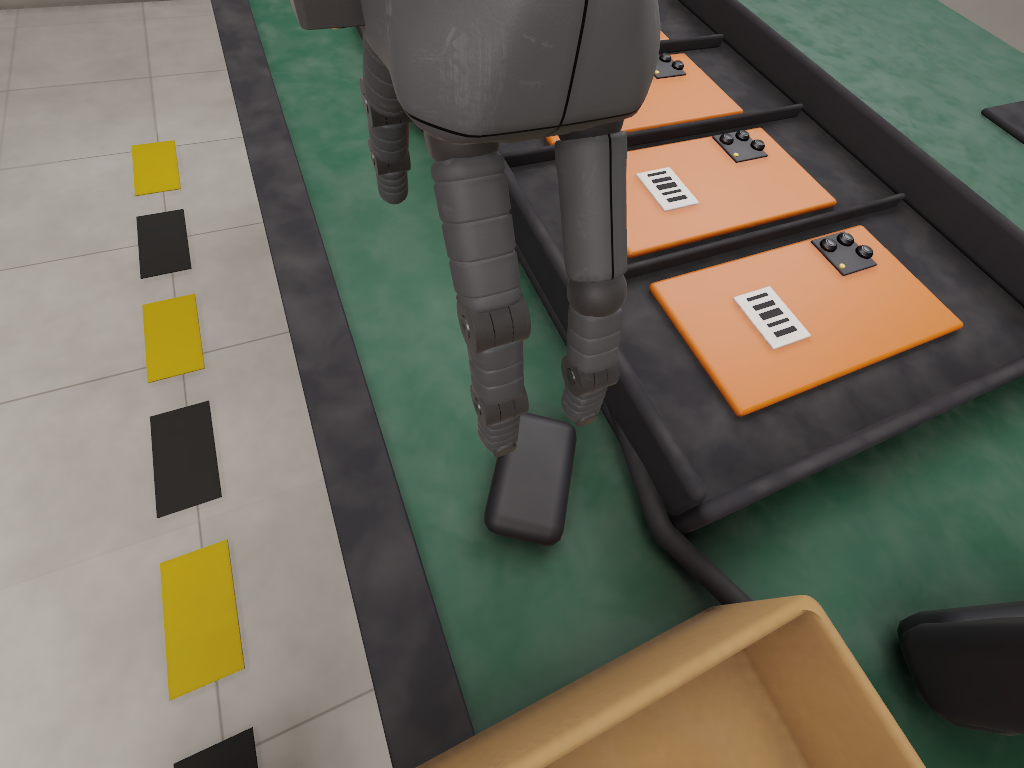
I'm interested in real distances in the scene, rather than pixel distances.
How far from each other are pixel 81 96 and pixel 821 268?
94.57 inches

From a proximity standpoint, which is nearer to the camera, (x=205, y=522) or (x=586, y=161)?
(x=586, y=161)

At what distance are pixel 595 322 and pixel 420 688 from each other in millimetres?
266

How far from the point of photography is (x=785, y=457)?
38.1 centimetres

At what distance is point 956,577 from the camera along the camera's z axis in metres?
0.361

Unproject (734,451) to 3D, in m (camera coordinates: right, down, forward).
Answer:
(0.186, 0.056, 0.378)

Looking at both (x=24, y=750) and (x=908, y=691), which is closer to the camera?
(x=908, y=691)

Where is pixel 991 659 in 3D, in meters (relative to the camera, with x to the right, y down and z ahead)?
(0.264, 0.152, 0.250)

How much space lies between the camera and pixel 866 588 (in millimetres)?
349

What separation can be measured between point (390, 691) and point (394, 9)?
33.2 cm

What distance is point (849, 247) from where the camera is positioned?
1.650ft

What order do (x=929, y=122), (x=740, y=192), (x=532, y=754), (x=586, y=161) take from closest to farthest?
1. (x=586, y=161)
2. (x=532, y=754)
3. (x=740, y=192)
4. (x=929, y=122)

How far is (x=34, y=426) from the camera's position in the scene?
106.3 centimetres

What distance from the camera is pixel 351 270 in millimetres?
446

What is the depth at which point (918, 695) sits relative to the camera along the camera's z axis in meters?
0.317

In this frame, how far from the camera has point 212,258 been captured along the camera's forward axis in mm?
1354

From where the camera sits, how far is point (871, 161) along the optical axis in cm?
59.3

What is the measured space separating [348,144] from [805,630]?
621 mm

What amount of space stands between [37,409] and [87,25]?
1822mm

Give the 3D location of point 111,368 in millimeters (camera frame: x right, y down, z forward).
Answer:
(-1019, -39, 1152)

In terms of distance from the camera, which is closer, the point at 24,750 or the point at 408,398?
the point at 408,398

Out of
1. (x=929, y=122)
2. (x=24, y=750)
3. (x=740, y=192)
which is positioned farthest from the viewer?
(x=24, y=750)

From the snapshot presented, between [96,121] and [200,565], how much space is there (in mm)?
1654
